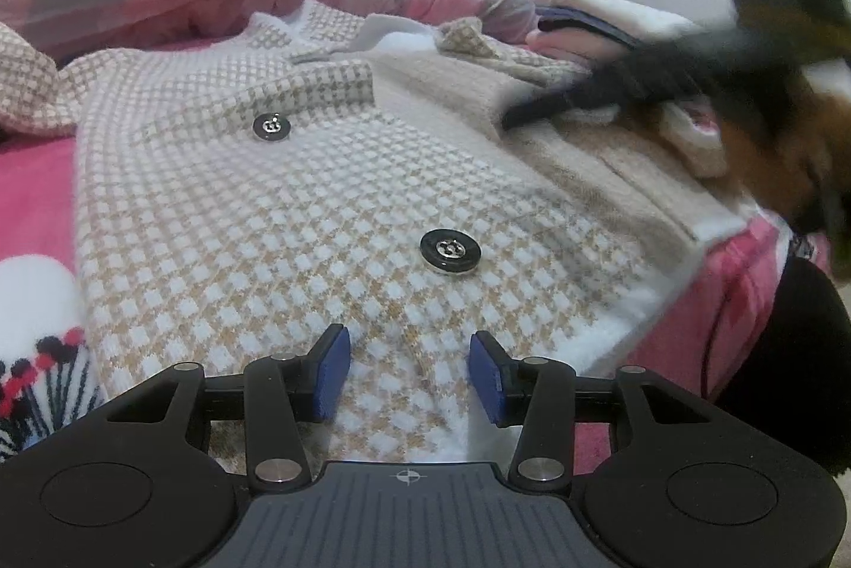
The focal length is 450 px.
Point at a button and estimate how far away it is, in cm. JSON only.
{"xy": [453, 252], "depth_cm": 19.0}
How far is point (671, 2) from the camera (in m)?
1.269
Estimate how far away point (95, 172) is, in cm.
20.8
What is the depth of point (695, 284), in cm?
22.1
